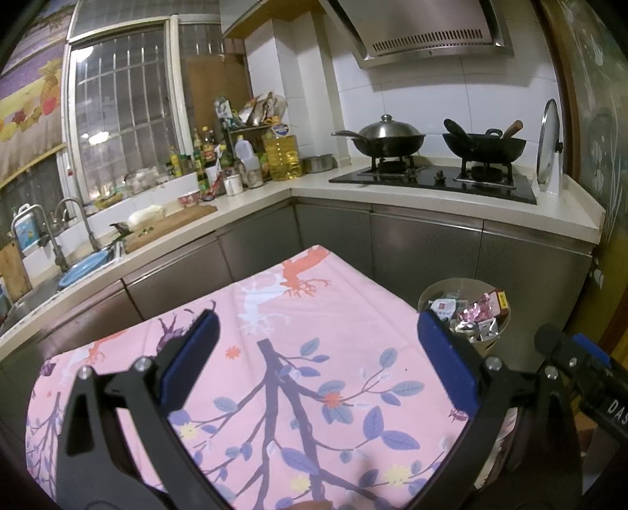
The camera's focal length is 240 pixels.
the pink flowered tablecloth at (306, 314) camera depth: 46.5 centimeters
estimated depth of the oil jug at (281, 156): 114.6 centimeters
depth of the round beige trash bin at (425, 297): 49.9 centimeters
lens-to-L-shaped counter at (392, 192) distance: 70.0 centimeters
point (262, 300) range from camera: 52.4 centimeters
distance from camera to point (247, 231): 89.6 centimeters
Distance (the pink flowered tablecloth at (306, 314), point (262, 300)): 11.9 centimeters
